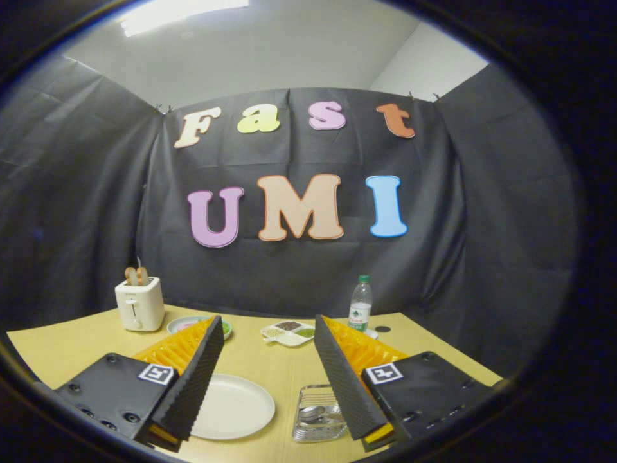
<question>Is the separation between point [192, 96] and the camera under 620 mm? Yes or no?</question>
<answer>no</answer>
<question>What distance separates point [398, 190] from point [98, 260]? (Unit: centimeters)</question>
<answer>153.4 cm or so.</answer>
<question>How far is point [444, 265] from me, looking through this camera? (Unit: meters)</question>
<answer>It's roughly 0.781 m from the lens.</answer>
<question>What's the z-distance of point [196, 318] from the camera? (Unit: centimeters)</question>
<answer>I'd estimate 61.4 cm.</answer>
